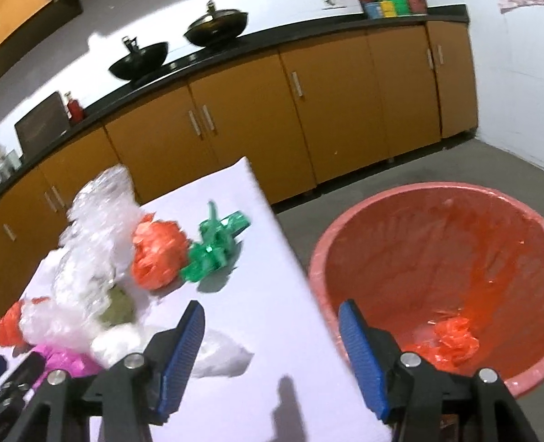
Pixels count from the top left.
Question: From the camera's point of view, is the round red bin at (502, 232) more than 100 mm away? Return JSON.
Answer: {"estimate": true}

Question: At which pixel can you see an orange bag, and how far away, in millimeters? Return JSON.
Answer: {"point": [452, 342], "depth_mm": 297}

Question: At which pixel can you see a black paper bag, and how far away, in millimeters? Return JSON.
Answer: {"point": null, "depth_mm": null}

